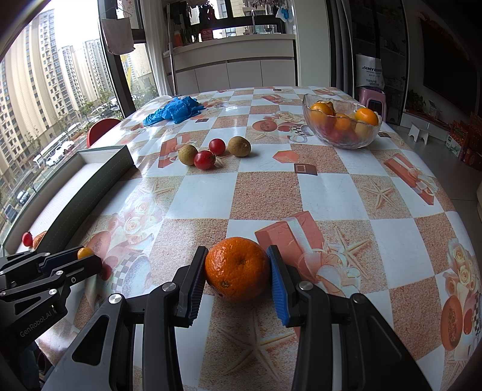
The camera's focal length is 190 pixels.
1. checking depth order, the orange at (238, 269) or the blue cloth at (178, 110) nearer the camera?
orange
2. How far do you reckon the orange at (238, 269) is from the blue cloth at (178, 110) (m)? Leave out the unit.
0.383
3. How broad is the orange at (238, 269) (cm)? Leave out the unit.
3.5
